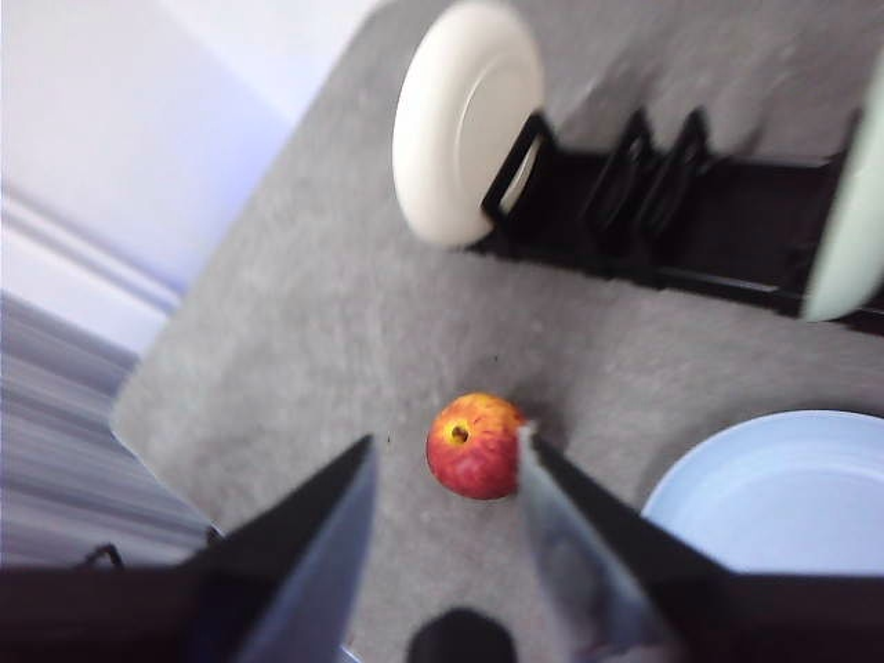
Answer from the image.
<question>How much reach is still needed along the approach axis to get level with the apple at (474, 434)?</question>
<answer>Roughly 25.5 cm</answer>
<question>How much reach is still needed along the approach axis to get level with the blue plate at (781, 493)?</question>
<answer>Roughly 19.1 cm</answer>
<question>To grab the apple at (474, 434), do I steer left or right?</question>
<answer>Right</answer>
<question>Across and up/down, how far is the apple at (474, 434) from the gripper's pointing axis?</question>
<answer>Right by 1.5 cm, down by 14.9 cm</answer>
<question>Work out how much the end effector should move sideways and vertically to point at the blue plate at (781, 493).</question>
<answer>Right by 19.2 cm, down by 15.0 cm</answer>
